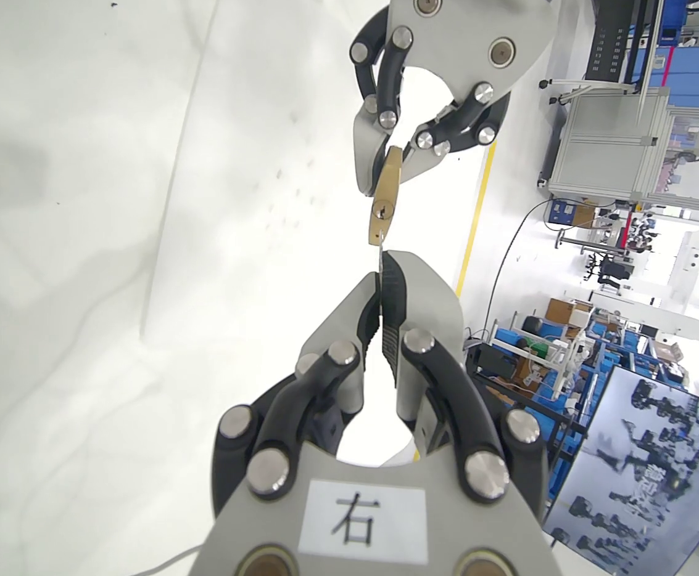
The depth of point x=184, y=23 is 7.0in.
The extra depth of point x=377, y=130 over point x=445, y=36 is 1.4in.
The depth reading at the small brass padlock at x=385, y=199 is 6.0in.
